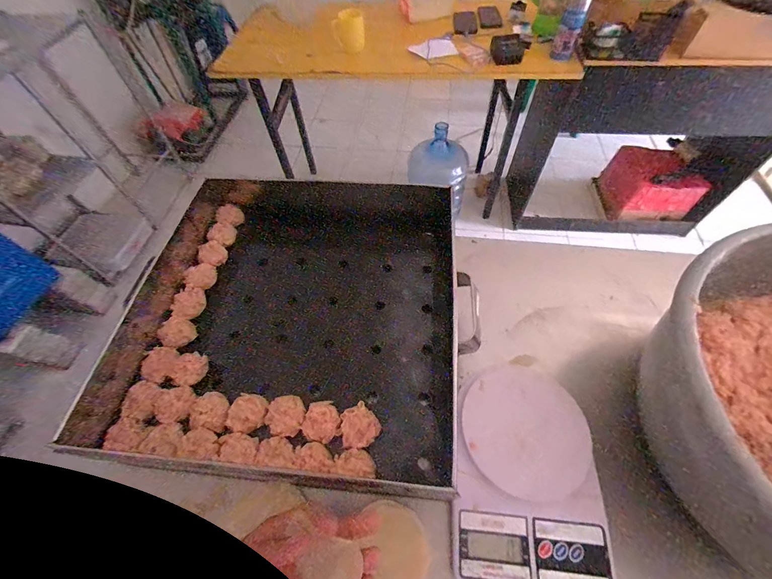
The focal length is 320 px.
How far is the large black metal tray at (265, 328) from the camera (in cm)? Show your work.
Opposite edges: (55, 432), (456, 429)
Actual span ≈ 54.1 cm
Span in the image = √((456 - 55)² + (432 - 429)²) = 401 px
Depth = focal length × actual span / span in the image = 320 × 54.1 / 401 = 43.2 cm
